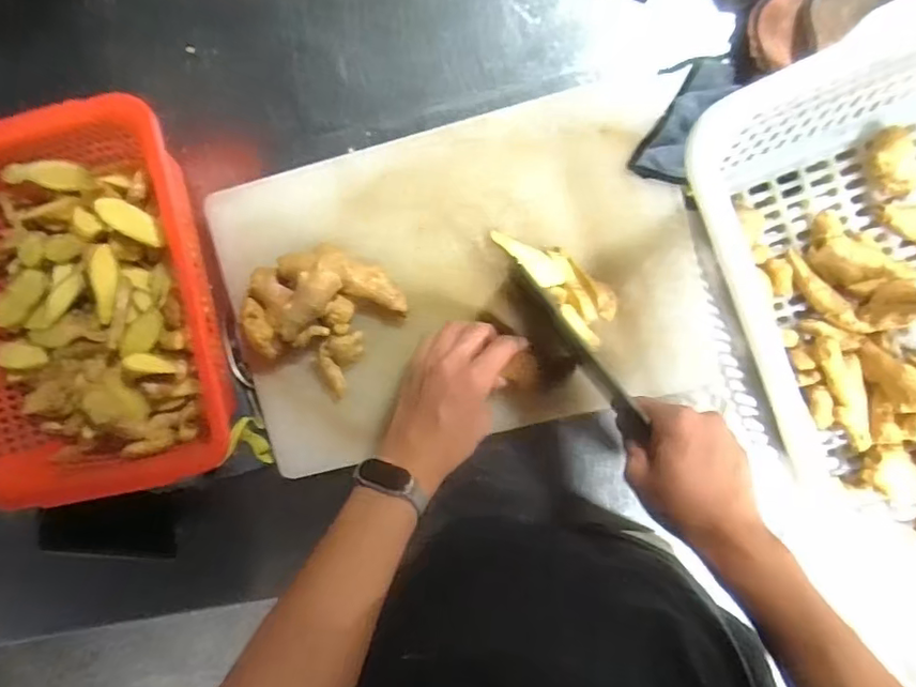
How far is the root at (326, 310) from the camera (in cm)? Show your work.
Edges: (276, 262), (403, 317)
Physical span ≈ 13.0 cm
Span in the image = √((403 - 276)² + (317 - 262)²) = 138 px
Focal length ≈ 610 px
Depth = focal length · physical span / span in the image = 610 · 13.0 / 138 = 57.5 cm
